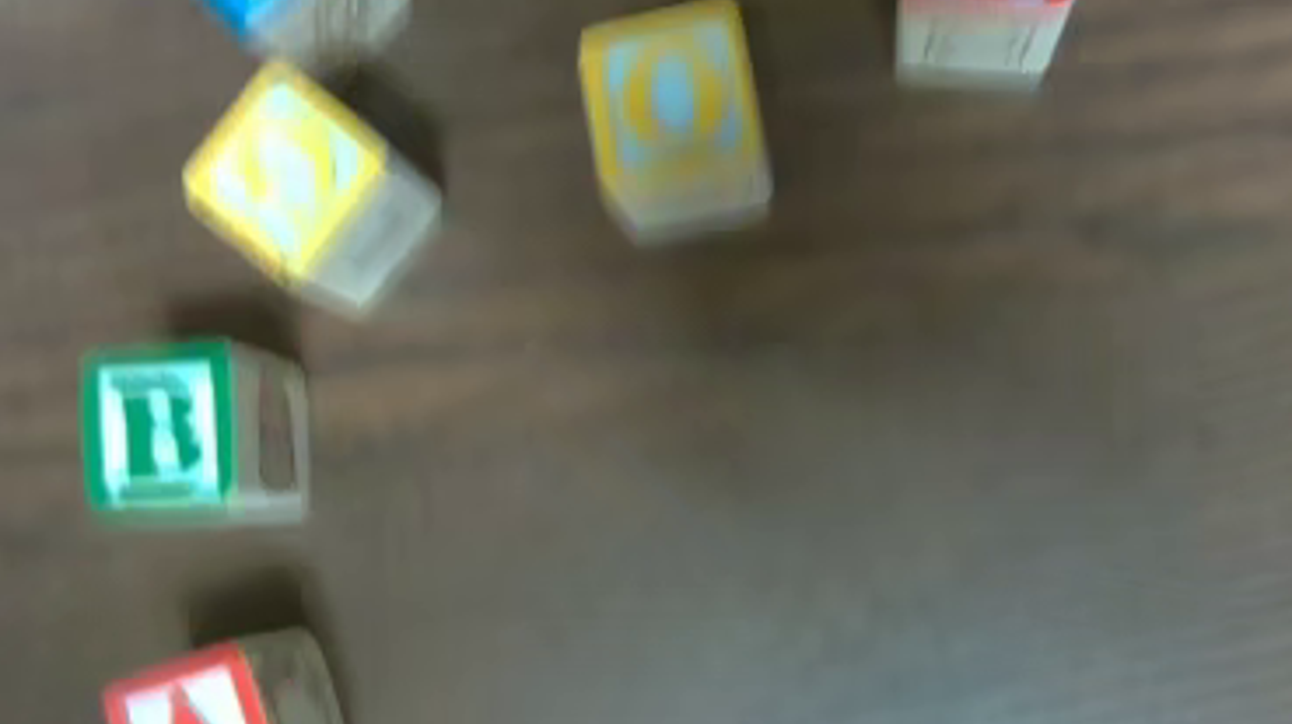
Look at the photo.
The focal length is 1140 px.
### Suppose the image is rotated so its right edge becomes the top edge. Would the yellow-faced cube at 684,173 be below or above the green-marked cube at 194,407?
above

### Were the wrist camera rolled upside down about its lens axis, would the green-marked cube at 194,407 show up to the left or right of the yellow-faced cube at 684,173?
right

